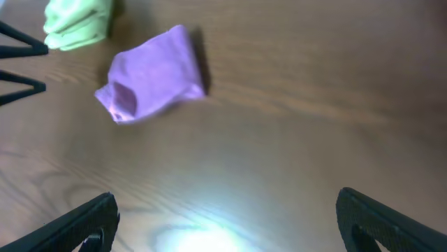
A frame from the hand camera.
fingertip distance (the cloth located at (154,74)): 302 mm
